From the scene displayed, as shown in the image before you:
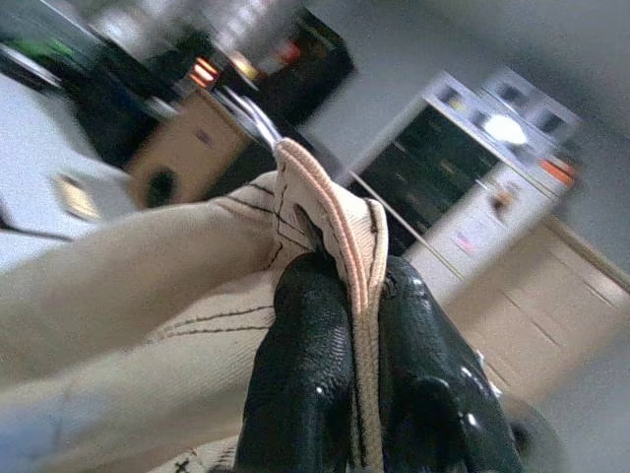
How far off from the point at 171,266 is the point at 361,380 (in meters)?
0.070

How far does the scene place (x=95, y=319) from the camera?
113 mm

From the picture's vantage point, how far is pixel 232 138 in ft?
2.774

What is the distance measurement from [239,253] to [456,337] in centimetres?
6.8

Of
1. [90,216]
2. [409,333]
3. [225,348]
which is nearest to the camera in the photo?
[409,333]

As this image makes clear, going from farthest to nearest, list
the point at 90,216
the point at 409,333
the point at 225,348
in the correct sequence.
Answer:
the point at 90,216 > the point at 225,348 > the point at 409,333

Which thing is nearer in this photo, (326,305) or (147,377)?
(326,305)

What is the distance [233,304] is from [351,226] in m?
0.047

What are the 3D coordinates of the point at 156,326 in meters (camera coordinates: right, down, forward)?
(-0.045, 0.025, 0.113)

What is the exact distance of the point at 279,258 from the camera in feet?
0.355

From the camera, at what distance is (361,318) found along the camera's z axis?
0.066m

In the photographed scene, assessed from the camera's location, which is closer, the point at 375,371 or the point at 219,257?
the point at 375,371

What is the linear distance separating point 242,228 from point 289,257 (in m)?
0.019

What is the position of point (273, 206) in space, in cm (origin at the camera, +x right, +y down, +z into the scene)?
(-1.1, -0.8, 10.5)

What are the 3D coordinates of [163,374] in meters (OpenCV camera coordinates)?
(-0.036, 0.033, 0.095)

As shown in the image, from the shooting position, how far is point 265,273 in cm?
11.2

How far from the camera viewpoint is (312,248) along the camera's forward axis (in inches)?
3.32

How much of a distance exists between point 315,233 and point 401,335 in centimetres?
3.0

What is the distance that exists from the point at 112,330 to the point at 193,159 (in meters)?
0.800

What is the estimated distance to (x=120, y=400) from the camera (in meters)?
0.099

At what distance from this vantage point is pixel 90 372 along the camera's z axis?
10.7cm

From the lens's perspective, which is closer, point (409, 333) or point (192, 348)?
point (409, 333)

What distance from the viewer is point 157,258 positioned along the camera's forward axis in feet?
0.371
